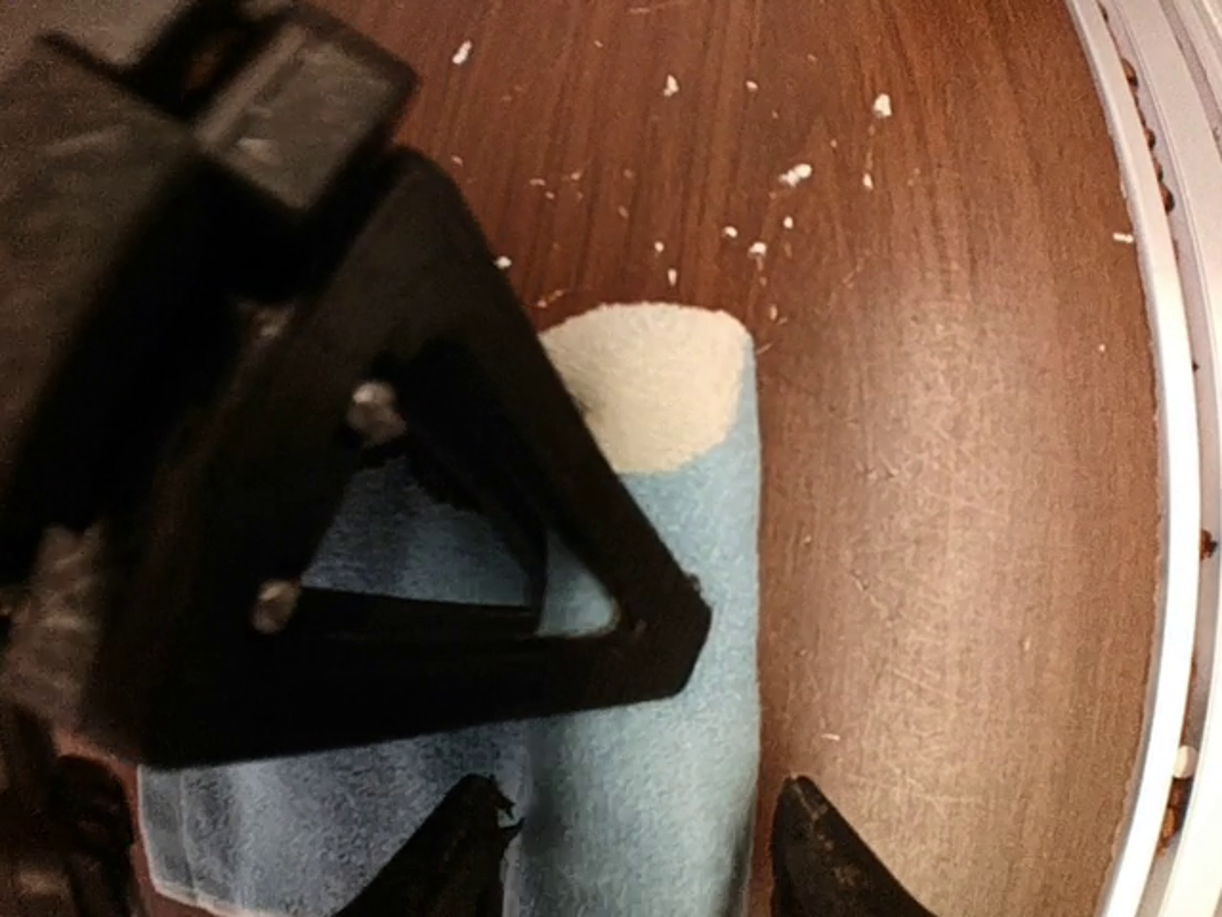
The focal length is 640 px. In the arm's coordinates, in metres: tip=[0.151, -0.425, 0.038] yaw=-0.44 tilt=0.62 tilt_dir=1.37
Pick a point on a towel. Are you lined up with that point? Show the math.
Towel: pixel (634, 797)
Where the gripper would land if lowered straight down: (633, 811)
Error right in the picture ≈ 0.001 m
Error up in the picture ≈ 0.004 m
Picture right, in the arm's axes = (cos(yaw), sin(yaw)) = (cos(-0.44), sin(-0.44)) = (0.905, -0.426)
Picture up, in the arm's axes = (-sin(yaw), cos(yaw)) = (0.426, 0.905)
Move = error right × picture right + error up × picture up = 0.001 × (0.905, -0.426) + 0.004 × (0.426, 0.905) = (0.003, 0.003) m
New position = tip + move = (0.151, -0.425) + (0.003, 0.003) = (0.154, -0.422) m
Distance to move = √(0.003² + 0.003²) = 0.004 m
Lined up (within 0.02 m)? 0.004 < 0.02, so yes
